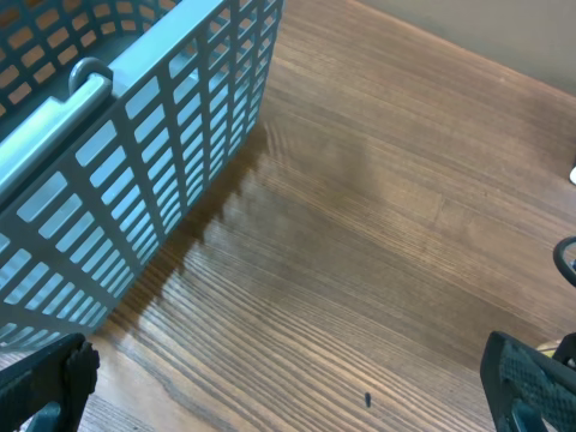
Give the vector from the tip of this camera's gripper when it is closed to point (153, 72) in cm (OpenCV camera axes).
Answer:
(-6.2, -10.1, 8.5)

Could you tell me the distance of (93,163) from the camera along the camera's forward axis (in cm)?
20.0

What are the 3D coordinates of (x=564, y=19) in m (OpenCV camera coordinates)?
(0.385, -0.273, 0.535)

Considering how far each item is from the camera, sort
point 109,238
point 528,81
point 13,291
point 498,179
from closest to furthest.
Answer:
point 13,291 < point 109,238 < point 498,179 < point 528,81

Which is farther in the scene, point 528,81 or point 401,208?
point 528,81

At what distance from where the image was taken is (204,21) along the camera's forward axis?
0.199 m

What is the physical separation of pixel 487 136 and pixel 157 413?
52.6cm

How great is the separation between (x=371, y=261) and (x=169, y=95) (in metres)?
0.291

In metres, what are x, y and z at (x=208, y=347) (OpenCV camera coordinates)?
(-0.078, 0.129, 0.380)

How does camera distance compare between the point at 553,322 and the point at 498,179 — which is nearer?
the point at 553,322

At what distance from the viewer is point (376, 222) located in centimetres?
45.9

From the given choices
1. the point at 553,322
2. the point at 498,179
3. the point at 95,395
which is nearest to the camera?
the point at 95,395

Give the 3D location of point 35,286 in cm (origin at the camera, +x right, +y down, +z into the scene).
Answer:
(-14.1, 3.9, 21.6)

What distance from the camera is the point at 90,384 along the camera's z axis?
9.6 cm

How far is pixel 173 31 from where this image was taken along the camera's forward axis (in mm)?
188

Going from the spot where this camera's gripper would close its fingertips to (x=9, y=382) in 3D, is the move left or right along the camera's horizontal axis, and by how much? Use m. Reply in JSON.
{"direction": "left", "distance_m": 0.049}

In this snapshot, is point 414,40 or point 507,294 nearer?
point 507,294

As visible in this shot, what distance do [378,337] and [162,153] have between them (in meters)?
0.280

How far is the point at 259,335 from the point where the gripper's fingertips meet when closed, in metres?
0.308

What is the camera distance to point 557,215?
1.613 ft

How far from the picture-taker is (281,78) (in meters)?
0.545

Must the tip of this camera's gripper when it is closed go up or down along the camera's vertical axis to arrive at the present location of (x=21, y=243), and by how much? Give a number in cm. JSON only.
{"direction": "up", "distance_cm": 2.1}

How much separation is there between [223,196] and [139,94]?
259mm

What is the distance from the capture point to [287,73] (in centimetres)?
55.1

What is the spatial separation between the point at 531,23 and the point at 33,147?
66.2 cm

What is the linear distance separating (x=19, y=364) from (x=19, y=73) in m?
0.463

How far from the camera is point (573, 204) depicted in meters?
0.501
